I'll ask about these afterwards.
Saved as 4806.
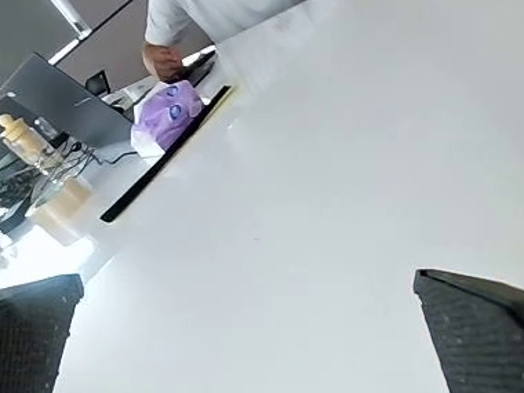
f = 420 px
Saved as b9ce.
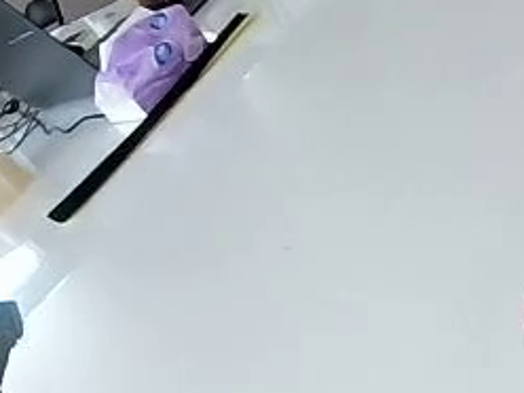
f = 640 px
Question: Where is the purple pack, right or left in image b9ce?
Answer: Left

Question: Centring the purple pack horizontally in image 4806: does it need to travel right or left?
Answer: Right

